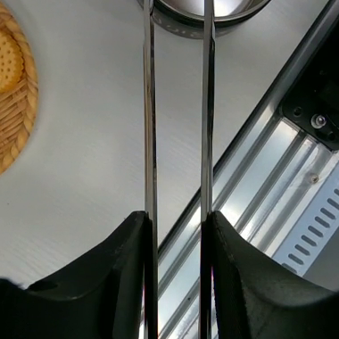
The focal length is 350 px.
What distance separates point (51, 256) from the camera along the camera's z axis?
31.3cm

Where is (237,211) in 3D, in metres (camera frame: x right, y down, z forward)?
(0.063, 0.039, 0.323)

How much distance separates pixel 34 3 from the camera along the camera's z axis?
0.284 meters

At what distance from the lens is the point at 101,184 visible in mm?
309

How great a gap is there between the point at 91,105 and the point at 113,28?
0.217 ft

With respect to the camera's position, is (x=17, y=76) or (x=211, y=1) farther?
(x=211, y=1)

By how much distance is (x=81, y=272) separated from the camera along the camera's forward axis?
8.4cm

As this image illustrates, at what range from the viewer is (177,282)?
32.8 cm

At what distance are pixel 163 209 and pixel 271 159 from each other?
0.109 m

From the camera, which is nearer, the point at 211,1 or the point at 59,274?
the point at 59,274

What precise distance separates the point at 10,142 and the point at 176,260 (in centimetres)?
17.7

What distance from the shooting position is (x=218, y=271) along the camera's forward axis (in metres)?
0.085

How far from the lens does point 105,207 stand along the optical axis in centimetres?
31.2

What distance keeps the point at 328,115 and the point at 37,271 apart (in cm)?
29.6

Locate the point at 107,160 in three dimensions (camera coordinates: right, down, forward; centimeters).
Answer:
(-5.4, -0.8, 30.6)

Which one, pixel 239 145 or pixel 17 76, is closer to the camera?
pixel 17 76

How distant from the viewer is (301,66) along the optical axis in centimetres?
30.9

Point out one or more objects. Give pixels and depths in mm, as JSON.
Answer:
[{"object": "lunch box", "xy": [259, 5], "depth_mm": 243}]
